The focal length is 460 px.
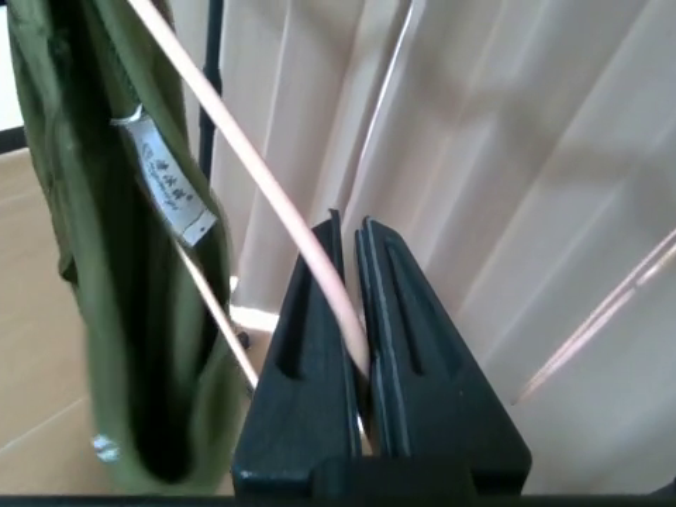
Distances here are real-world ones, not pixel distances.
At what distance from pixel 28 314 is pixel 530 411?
1.295 m

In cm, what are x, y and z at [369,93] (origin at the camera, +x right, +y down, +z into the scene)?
(5.3, -27.5, 79.5)

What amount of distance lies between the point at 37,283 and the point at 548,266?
52.12 inches

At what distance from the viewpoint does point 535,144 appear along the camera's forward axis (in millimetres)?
700

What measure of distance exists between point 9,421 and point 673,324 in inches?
53.68

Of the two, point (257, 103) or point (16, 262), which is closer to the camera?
point (257, 103)

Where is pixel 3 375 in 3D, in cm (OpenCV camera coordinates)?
(-83.7, 30.5, 110.1)

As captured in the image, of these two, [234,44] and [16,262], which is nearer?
[234,44]

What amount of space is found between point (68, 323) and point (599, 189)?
4.196ft

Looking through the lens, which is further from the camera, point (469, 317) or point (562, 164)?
point (469, 317)

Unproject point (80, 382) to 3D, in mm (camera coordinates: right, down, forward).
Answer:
(-653, 327, 1131)

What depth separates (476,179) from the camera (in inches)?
30.82

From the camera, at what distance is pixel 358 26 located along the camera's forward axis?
28.84 inches

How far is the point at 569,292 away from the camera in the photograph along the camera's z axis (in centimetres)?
80.8

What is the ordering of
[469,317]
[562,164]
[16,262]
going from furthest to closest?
1. [16,262]
2. [469,317]
3. [562,164]

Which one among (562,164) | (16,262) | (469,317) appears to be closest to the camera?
(562,164)

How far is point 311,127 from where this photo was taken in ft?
2.931

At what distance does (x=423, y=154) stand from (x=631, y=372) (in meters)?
0.532

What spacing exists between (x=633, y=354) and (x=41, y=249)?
1533 millimetres

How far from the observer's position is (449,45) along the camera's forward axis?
682 mm

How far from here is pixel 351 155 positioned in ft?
2.915

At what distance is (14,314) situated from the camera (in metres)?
1.211

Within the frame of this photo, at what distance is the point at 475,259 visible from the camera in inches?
34.34
